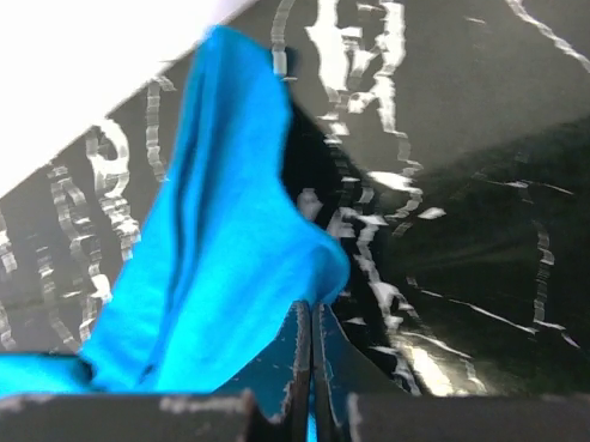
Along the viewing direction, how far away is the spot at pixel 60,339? I'd say 11.0 in.
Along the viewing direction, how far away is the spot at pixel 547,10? I'd say 4.6 in.
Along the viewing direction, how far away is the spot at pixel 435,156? I'd say 5.4 in.
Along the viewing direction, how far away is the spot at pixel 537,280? I'd say 4.9 in.
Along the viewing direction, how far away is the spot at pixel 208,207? I'd say 7.0 in.
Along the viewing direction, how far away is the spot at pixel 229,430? I'd say 1.3 in.
